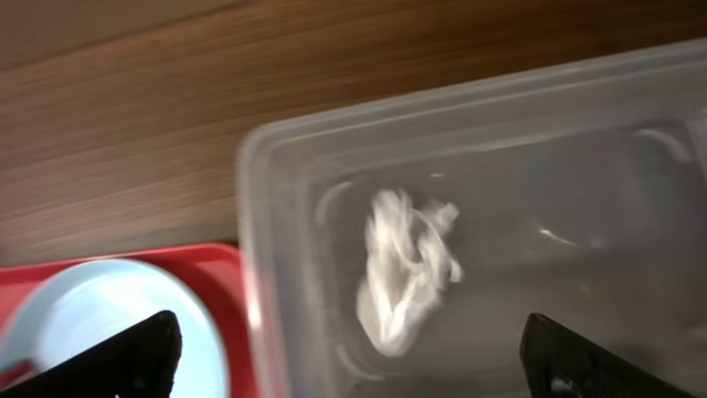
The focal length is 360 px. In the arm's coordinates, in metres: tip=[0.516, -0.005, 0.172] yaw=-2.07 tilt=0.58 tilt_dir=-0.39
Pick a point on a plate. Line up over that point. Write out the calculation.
Plate: at (106, 293)
Spot straight below the gripper: (366, 282)
Offset right in the picture: about -0.204 m
Offset up in the picture: about -0.015 m
Picture right, in the arm's axes = (cos(yaw), sin(yaw)) = (cos(-2.07), sin(-2.07)) = (-0.479, -0.878)
Picture up, in the arm's axes = (-sin(yaw), cos(yaw)) = (0.878, -0.479)
Move = offset right * picture right + offset up * picture up = -0.204 * (-0.479, -0.878) + (-0.015) * (0.878, -0.479) = (0.085, 0.186) m
New position = tip + move = (0.516, -0.005) + (0.085, 0.186) = (0.601, 0.181) m
Distance to move = sqrt(0.085^2 + 0.186^2) = 0.205 m
Lined up before the move (within 0.02 m)? 0.205 >= 0.02, so no
